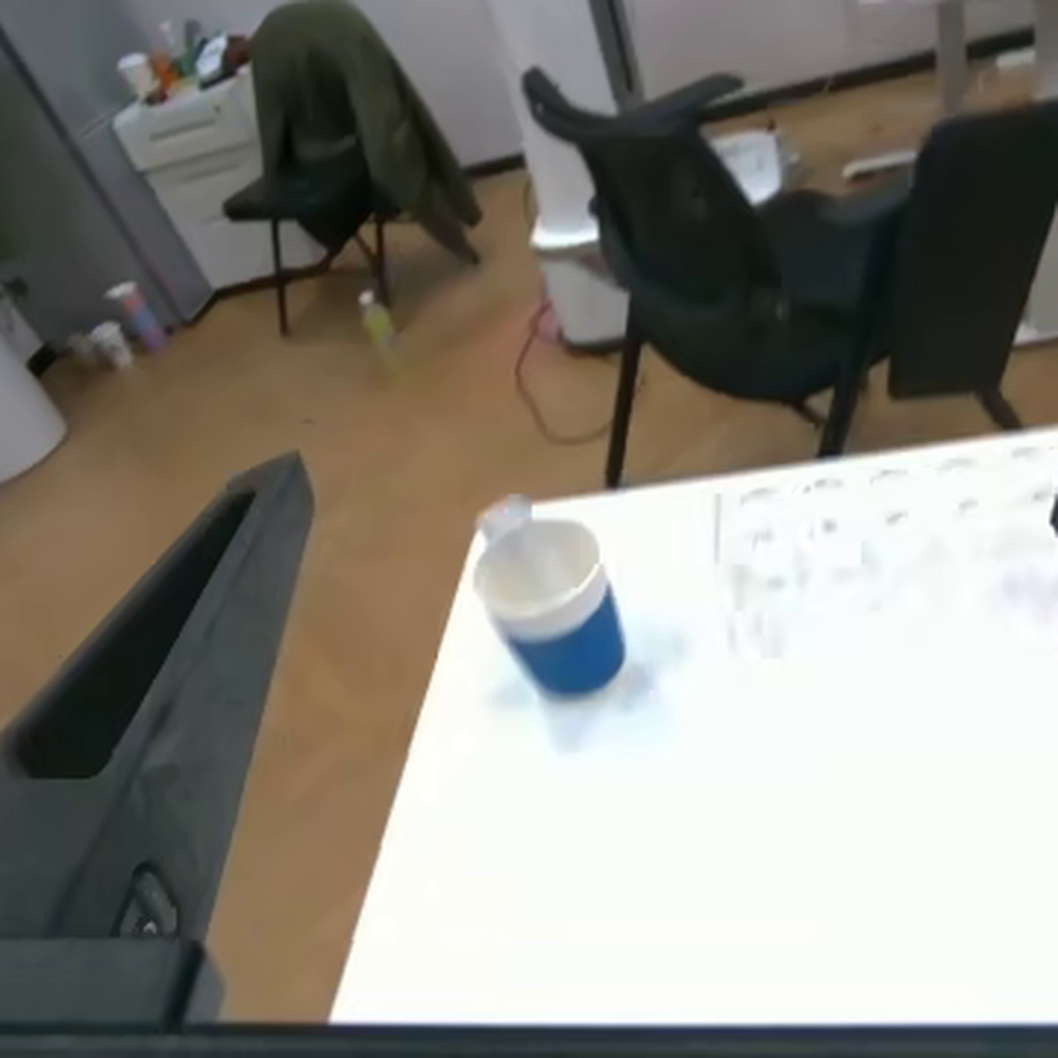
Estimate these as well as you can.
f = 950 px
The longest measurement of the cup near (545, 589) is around 107 mm.
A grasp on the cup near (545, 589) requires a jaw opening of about 62 mm.
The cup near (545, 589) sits 544 mm from the camera.
